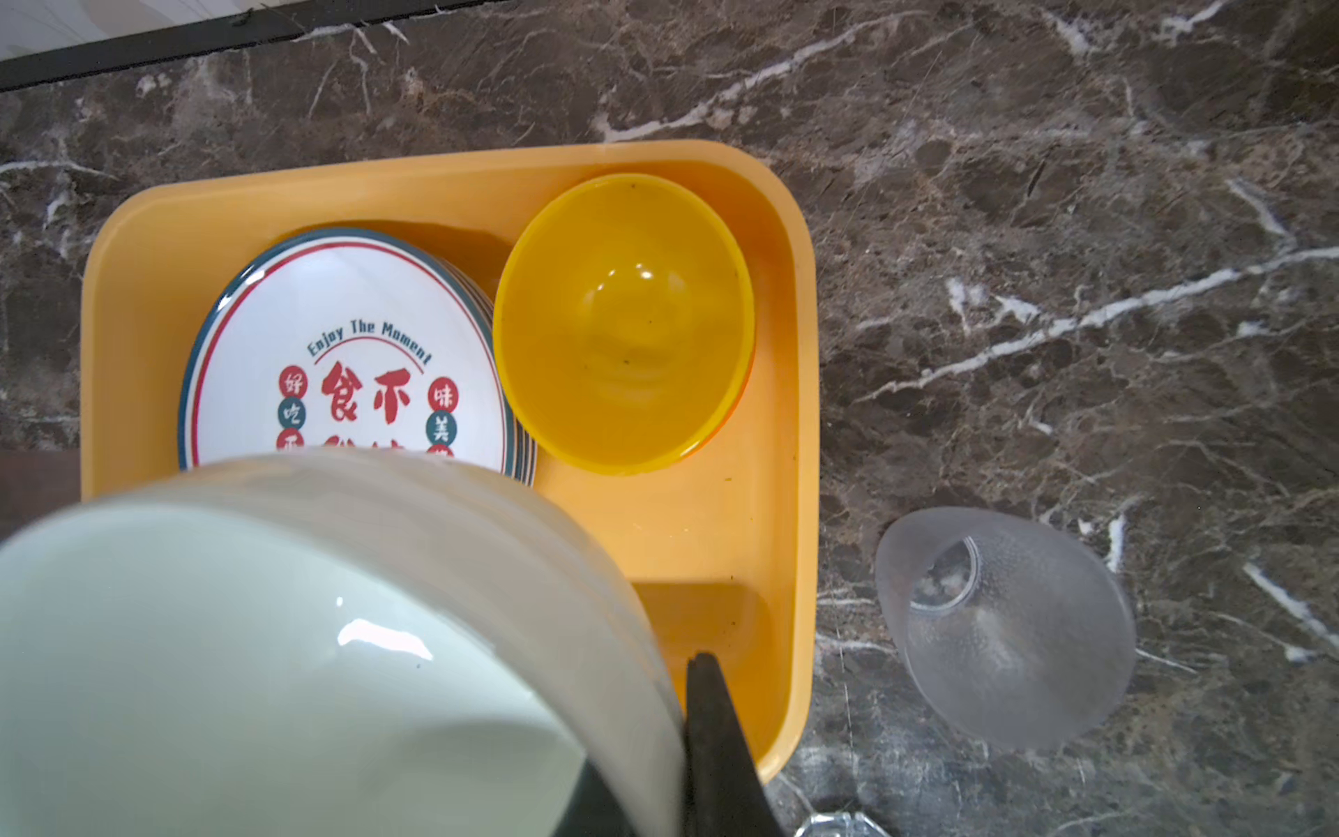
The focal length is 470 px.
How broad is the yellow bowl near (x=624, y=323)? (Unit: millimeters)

108

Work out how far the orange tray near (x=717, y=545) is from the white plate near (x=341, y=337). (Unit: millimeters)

232

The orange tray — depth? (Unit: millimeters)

252

